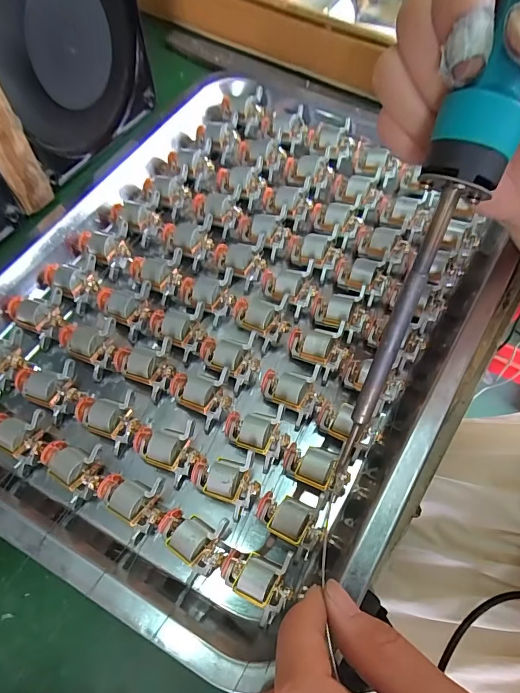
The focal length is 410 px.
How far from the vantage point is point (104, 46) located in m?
0.32

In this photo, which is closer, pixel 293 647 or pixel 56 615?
pixel 293 647

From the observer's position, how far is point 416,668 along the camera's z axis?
0.360 ft

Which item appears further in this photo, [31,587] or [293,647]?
[31,587]

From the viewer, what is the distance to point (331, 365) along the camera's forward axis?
223 mm

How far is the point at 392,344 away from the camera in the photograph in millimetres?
164

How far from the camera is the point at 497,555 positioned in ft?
0.95

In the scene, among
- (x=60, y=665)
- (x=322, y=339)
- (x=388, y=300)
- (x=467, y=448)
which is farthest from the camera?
(x=467, y=448)

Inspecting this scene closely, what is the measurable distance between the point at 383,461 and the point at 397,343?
0.245 feet

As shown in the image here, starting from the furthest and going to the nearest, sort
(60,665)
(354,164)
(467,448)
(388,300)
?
(467,448) → (354,164) → (388,300) → (60,665)

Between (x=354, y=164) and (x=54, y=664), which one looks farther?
(x=354, y=164)

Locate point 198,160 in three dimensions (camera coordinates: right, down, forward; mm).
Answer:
(-41, -118, 313)

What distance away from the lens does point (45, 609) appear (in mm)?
166

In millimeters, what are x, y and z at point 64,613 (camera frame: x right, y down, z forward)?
(-88, 122, 165)

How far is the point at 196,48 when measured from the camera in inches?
16.03

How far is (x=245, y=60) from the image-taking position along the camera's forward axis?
0.40 metres

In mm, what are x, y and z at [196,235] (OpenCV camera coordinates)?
(-38, -61, 272)

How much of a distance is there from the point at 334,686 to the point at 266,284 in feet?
0.68

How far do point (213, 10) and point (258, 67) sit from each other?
0.198 ft

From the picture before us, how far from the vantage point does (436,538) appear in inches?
13.21

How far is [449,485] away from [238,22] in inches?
16.95

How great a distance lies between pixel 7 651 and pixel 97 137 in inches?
12.95

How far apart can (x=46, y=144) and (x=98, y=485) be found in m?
0.23
